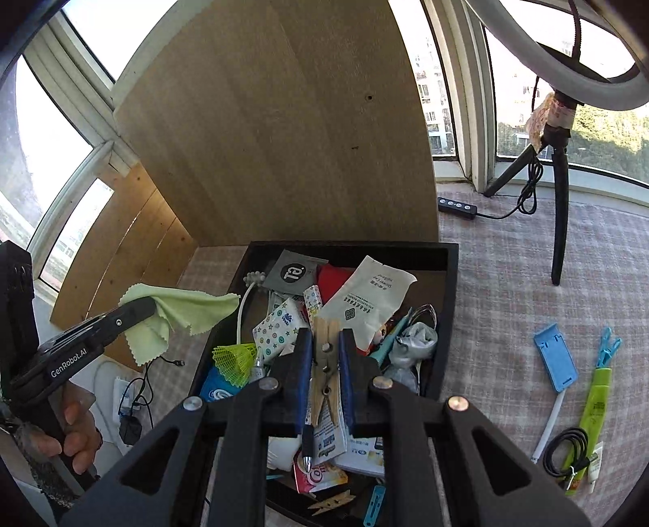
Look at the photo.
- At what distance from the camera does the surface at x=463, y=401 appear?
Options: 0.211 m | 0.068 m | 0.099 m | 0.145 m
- 0.068 m
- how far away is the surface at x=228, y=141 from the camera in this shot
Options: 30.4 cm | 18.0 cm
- 30.4 cm
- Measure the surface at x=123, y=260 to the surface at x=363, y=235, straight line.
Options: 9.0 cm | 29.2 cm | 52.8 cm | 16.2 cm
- 52.8 cm
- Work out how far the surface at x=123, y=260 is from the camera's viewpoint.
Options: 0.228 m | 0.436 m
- 0.436 m
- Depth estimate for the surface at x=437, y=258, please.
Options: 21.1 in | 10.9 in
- 10.9 in
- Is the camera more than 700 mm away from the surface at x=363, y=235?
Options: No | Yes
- No
